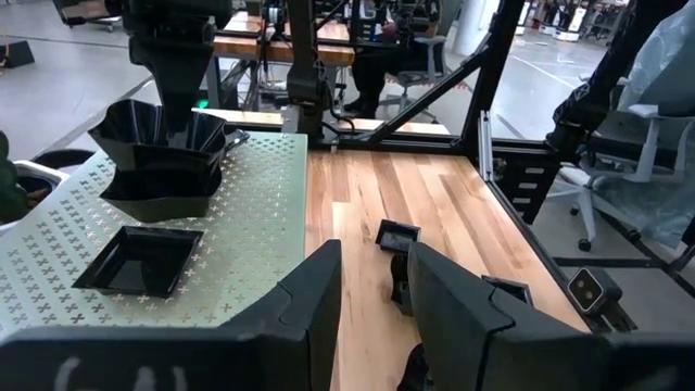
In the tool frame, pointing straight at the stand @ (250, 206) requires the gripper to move down.
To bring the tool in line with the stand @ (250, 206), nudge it left.
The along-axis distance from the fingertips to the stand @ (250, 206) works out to 8.4 inches.
